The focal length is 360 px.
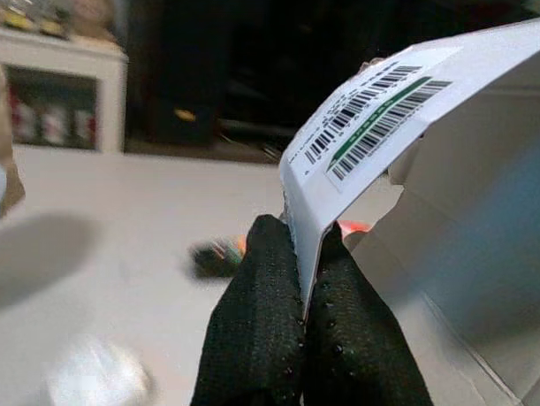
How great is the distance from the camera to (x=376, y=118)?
0.080 m

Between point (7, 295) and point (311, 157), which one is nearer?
point (311, 157)

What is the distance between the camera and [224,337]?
0.058 m

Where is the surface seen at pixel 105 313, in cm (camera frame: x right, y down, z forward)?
(-14.9, 10.0, 32.8)

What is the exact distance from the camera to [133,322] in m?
0.324

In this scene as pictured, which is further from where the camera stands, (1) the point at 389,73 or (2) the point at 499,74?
(1) the point at 389,73

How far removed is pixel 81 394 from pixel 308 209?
213mm

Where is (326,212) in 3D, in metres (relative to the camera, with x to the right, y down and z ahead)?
(0.011, 0.002, 0.070)

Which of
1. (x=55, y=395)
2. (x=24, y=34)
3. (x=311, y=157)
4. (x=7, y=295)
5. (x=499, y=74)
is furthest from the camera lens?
(x=24, y=34)

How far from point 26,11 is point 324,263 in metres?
1.245

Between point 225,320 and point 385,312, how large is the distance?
0.027 metres

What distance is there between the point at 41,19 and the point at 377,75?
1.211 meters

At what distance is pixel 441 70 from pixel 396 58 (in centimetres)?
2.9

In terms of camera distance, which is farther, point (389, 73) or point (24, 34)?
point (24, 34)

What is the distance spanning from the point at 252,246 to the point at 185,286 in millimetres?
331

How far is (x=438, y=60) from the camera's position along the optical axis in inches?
3.21

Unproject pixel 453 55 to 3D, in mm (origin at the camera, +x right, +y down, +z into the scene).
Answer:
(40, -32, 79)

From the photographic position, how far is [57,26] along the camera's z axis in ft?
3.331

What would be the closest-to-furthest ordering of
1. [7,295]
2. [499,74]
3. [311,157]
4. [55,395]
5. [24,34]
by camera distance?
[499,74], [311,157], [55,395], [7,295], [24,34]

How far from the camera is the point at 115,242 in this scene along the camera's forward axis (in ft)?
1.445

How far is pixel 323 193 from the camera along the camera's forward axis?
2.96 inches

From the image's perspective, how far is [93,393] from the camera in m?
0.217

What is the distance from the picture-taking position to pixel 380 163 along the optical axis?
66 mm
